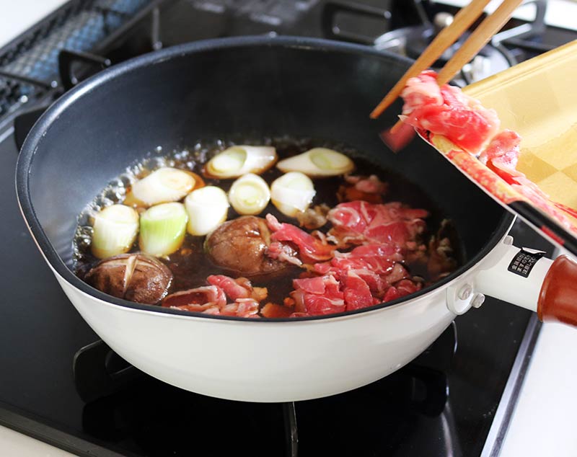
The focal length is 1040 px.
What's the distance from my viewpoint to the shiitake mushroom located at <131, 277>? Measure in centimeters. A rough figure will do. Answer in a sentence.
The shiitake mushroom located at <131, 277> has a depth from the camera of 54 centimeters.
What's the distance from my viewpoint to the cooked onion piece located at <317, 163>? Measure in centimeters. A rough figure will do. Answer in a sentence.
The cooked onion piece located at <317, 163> has a depth from the camera of 64 centimeters.
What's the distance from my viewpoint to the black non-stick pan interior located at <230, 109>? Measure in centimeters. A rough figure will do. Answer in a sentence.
The black non-stick pan interior located at <230, 109> has a depth from the camera of 66 centimeters.
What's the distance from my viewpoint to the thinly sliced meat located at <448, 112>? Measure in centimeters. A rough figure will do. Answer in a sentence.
The thinly sliced meat located at <448, 112> has a depth from the camera of 46 centimeters.
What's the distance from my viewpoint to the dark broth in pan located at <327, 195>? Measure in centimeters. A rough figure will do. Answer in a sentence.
The dark broth in pan located at <327, 195> has a depth from the camera of 63 centimeters.
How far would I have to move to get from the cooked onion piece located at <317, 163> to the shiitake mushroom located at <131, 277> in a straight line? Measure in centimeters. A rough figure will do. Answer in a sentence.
A string stretched from the cooked onion piece located at <317, 163> to the shiitake mushroom located at <131, 277> would measure 15 centimeters.
